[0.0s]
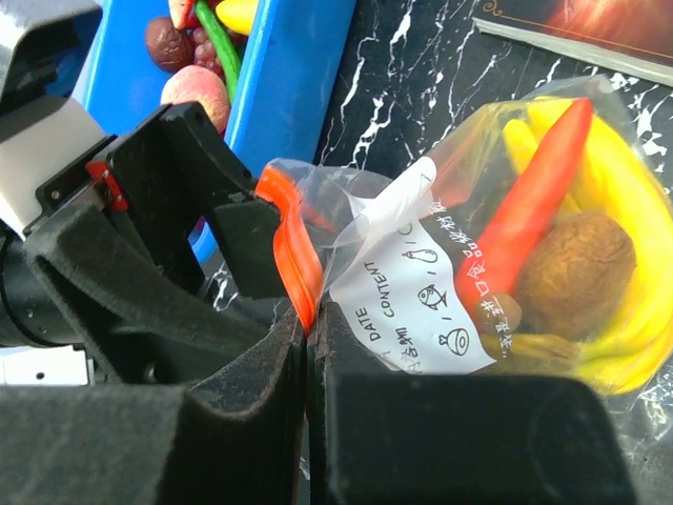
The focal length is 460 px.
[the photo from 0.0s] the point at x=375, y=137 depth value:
0.424 meters
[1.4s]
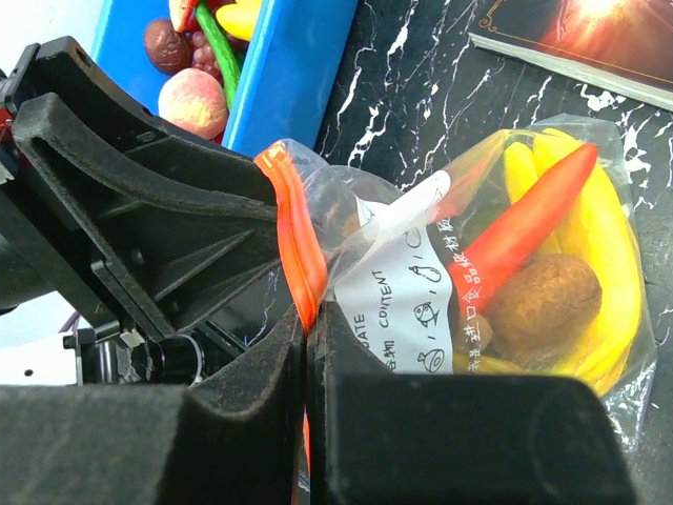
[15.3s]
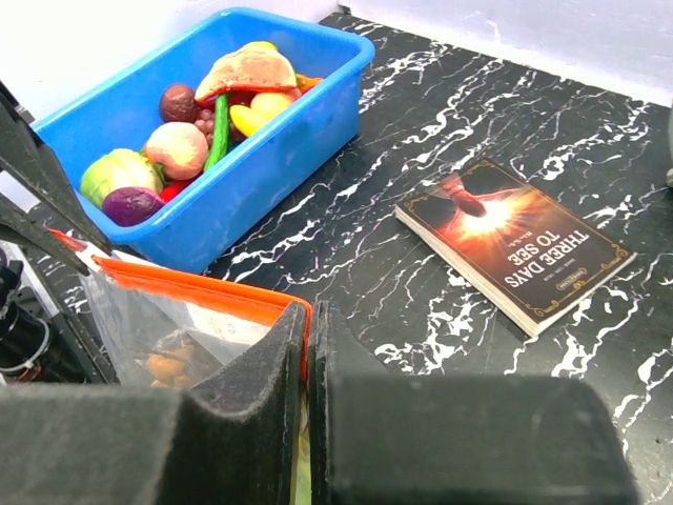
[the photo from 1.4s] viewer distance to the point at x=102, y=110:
0.178 meters
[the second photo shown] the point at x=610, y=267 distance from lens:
0.231 meters
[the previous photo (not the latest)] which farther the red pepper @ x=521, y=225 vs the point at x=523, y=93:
the point at x=523, y=93
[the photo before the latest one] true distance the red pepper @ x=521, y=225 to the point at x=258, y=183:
0.126 meters
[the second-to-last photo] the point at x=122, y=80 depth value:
0.546 meters
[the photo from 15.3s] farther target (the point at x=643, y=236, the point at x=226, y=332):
the point at x=643, y=236
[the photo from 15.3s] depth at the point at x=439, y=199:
0.532 meters
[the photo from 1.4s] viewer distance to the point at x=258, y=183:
0.215 meters
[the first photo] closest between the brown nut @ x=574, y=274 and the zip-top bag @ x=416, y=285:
the zip-top bag
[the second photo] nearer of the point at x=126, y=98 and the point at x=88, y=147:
the point at x=88, y=147
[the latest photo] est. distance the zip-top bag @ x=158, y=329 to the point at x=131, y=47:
0.673 meters
